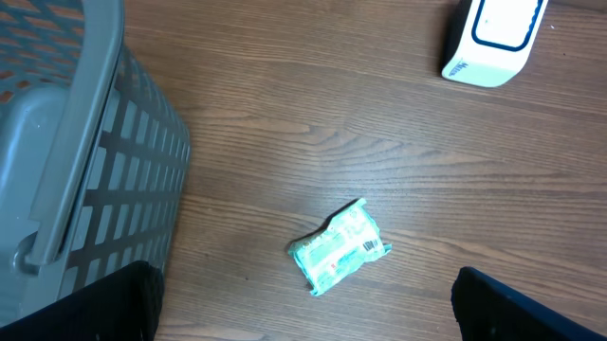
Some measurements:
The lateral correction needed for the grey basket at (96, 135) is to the left.
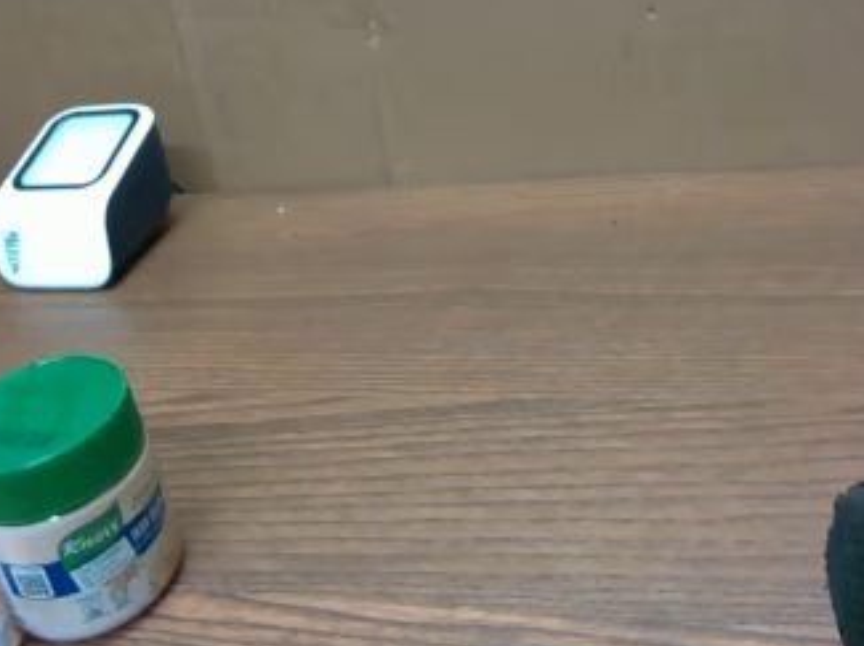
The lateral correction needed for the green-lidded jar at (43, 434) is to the left.
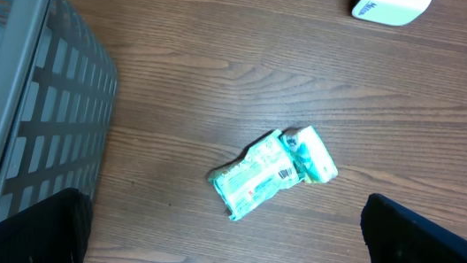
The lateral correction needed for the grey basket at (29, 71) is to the left.
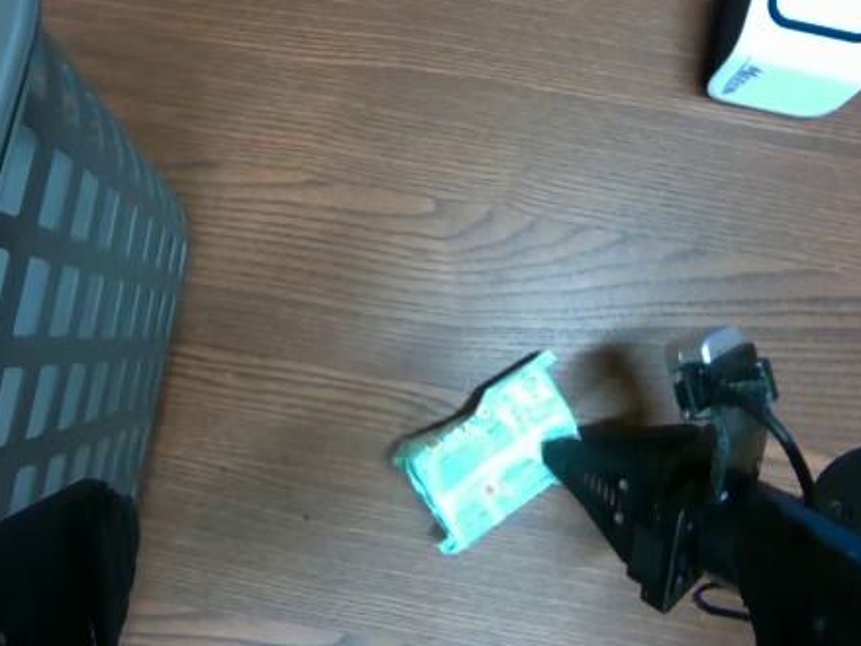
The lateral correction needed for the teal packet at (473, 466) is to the right.
